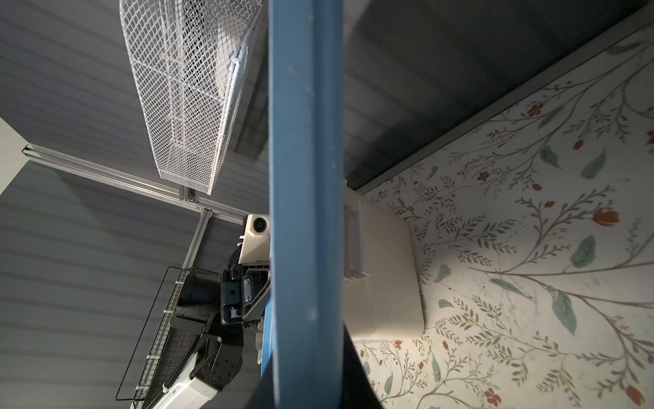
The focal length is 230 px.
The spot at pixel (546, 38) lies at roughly twenty-eight centimetres from the camera.
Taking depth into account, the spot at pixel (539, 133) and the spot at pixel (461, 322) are twenty-four centimetres apart.
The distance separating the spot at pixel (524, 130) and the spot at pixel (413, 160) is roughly nineteen centimetres.
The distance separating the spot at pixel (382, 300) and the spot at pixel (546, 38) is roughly thirty-seven centimetres.
